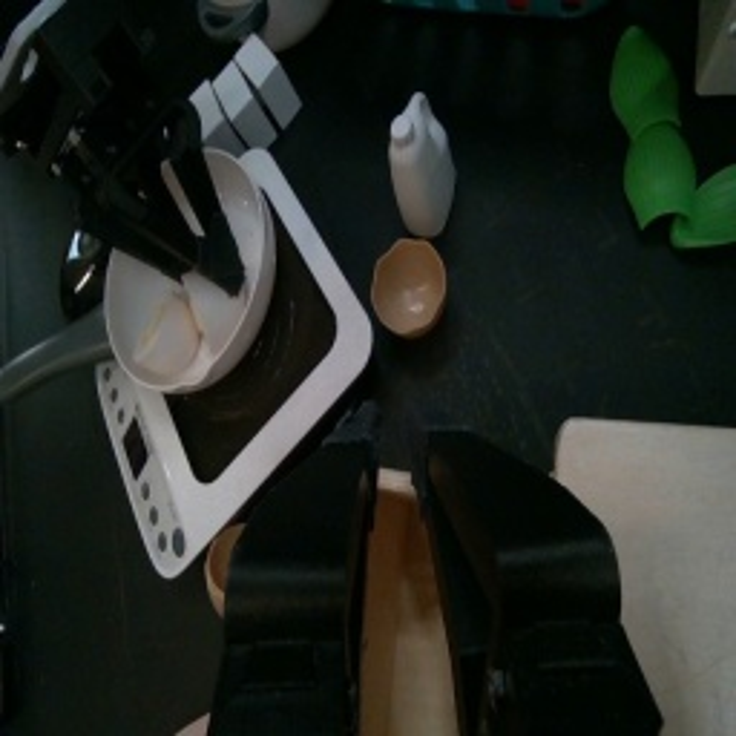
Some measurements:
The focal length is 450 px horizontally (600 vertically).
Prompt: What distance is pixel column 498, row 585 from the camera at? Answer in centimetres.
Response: It's roughly 7.1 centimetres from the lens.

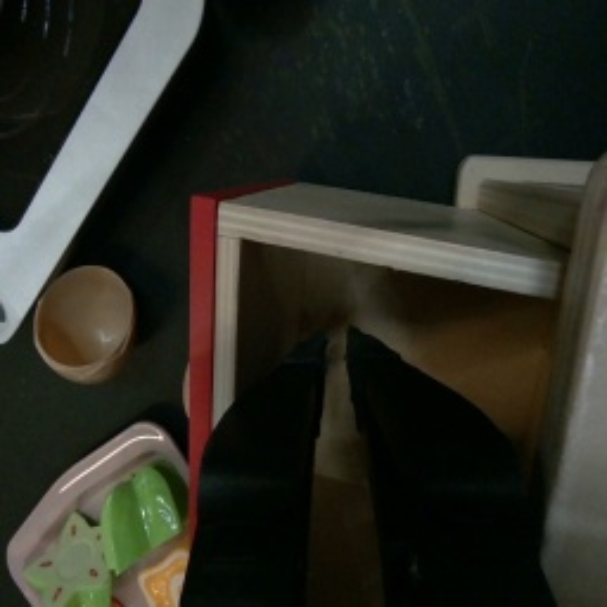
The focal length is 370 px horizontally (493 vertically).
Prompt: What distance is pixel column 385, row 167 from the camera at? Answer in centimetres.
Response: It's roughly 15.7 centimetres from the lens.

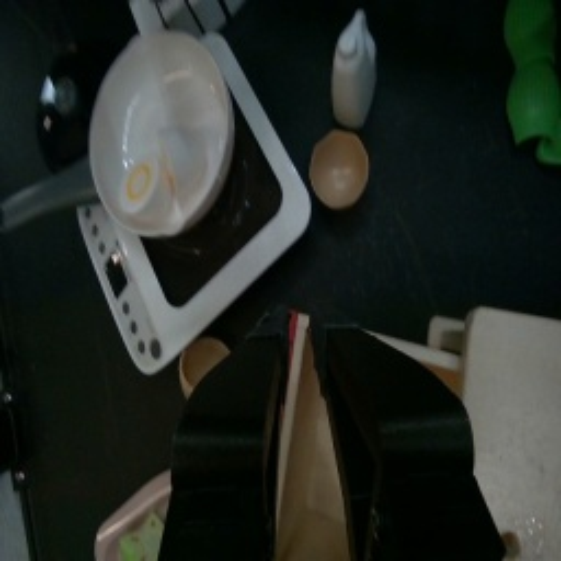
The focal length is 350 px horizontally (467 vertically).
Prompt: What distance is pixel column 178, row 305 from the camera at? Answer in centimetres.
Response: It's roughly 27.2 centimetres from the lens.

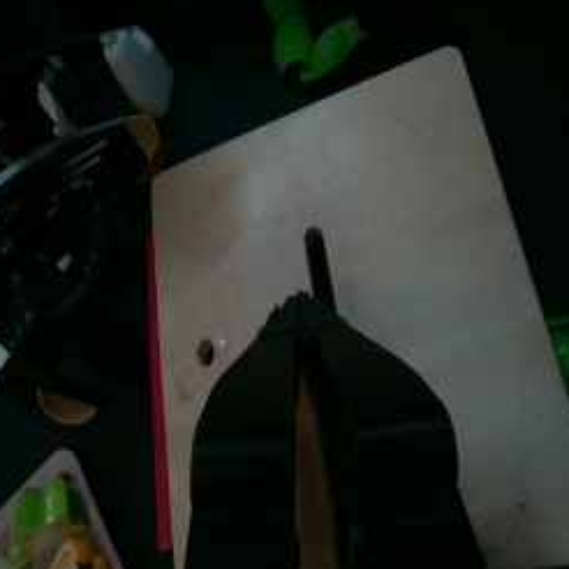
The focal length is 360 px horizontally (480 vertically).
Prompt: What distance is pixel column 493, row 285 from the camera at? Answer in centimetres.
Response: It's roughly 12.8 centimetres from the lens.

